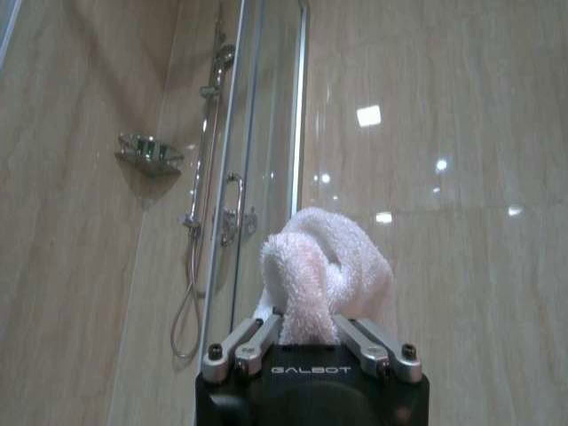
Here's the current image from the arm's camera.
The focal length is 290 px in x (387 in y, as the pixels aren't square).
[request] Find the distance between the shower rail near <209, 169> and the camera.
A: 968 millimeters
B: 1445 millimeters
C: 3219 millimeters
D: 2157 millimeters
[reply] B: 1445 millimeters
[request] Estimate the distance that separates the shower rail near <209, 169> and pixel <352, 205>.
A: 349 millimeters
B: 1046 millimeters
C: 725 millimeters
D: 503 millimeters
[reply] C: 725 millimeters
[request] How far do you reckon pixel <508, 404> is from pixel <344, 43>?
A: 718 millimeters
B: 1195 millimeters
[reply] B: 1195 millimeters
[request] What's the distance to pixel <344, 43> from the camera position?
A: 651 millimeters
B: 317 millimeters
C: 1339 millimeters
[reply] C: 1339 millimeters
[request] Of the two, pixel <352, 205> and pixel <508, 404>, which one is farther back?
A: pixel <508, 404>
B: pixel <352, 205>
[reply] B: pixel <352, 205>
[request] Pixel <416, 150> — depth?
A: 2442 millimeters
B: 1117 millimeters
[reply] B: 1117 millimeters
